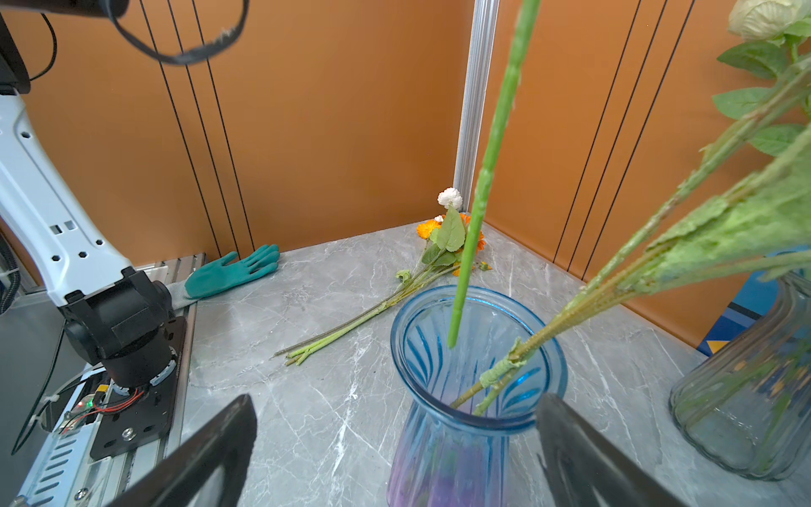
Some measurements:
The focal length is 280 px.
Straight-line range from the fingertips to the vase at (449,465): 12cm.
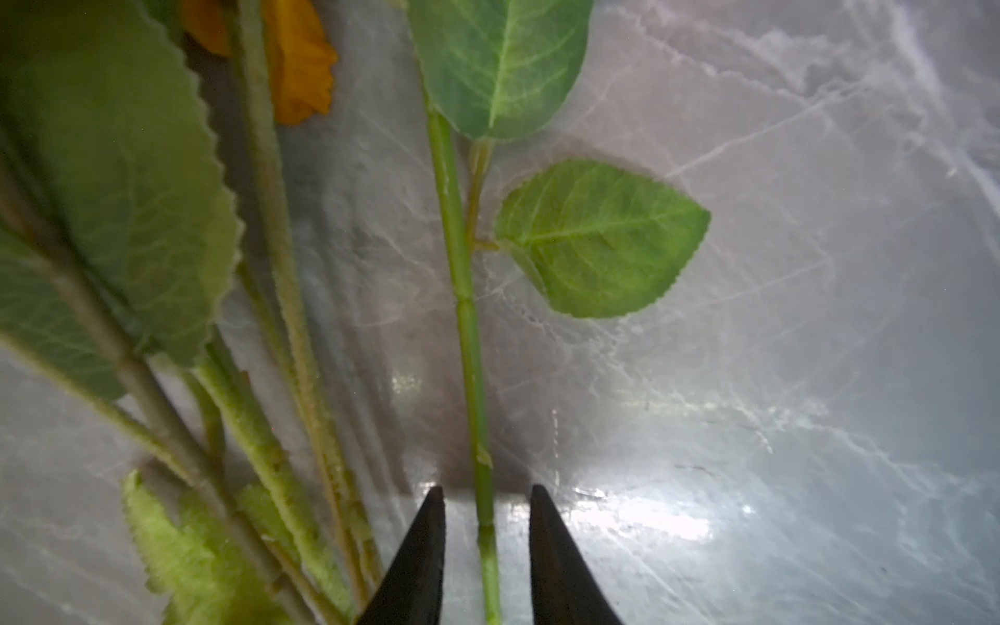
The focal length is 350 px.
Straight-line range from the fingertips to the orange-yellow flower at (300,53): 11cm.
